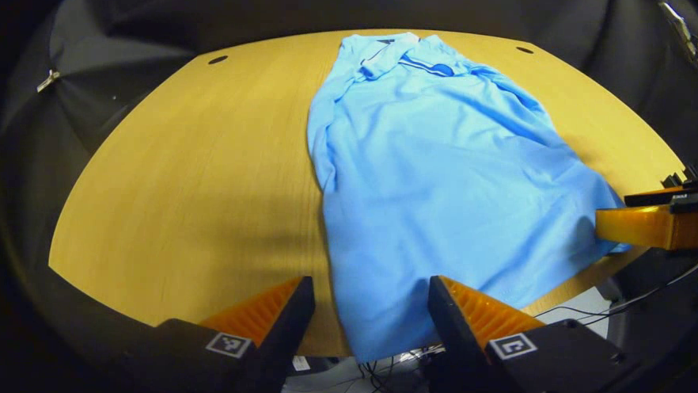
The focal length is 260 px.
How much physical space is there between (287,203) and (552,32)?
0.960 m

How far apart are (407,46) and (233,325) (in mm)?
491

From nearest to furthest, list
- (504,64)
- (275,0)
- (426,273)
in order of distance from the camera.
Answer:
(426,273) < (504,64) < (275,0)

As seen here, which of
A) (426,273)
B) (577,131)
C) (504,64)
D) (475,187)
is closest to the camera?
(426,273)

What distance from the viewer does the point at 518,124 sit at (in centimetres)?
22.9

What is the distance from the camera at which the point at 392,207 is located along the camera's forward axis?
0.183 metres

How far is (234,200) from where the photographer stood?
20.1 centimetres

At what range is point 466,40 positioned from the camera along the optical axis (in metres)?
0.484

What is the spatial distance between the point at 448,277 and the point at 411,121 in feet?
0.602

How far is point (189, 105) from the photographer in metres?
0.331

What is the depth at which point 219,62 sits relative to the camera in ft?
1.519

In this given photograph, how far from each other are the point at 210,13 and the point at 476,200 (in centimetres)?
76.6

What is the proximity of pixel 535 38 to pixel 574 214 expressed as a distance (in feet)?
2.653

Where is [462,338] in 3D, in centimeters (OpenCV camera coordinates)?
(4.3, 6.6, 7.9)

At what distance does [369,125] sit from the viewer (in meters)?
0.252

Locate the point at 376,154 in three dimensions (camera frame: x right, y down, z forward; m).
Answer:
(0.024, -0.042, 0.220)

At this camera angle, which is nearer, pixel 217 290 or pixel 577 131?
pixel 217 290

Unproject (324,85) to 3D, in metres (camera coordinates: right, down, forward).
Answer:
(-0.035, -0.162, 0.300)

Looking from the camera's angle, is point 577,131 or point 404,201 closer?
point 404,201

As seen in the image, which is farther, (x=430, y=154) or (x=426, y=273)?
(x=430, y=154)

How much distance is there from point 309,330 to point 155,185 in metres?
0.229

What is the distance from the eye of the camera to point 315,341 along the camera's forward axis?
0.129m

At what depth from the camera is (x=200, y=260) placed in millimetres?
165
